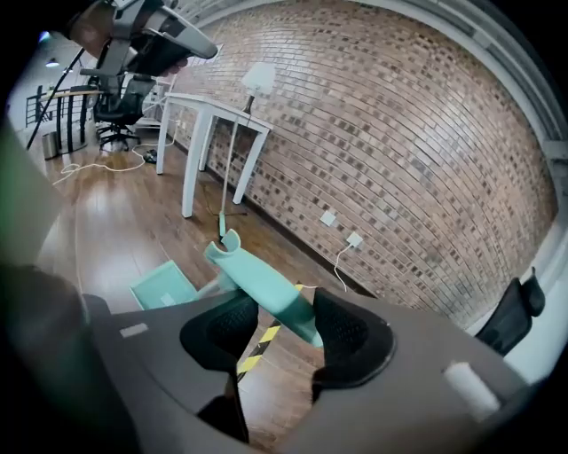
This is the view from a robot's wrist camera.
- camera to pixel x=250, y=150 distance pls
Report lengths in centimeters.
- It's about 100 cm away.
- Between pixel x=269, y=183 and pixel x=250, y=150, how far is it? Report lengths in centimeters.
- About 32 cm, straight-line.
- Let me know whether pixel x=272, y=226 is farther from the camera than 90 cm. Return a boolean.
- true
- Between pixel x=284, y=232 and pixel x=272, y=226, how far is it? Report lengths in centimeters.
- I'd say 13 cm.
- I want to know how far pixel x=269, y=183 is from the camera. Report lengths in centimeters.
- 112 cm or so.
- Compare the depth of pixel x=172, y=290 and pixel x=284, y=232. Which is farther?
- Pixel x=284, y=232, I'd say.
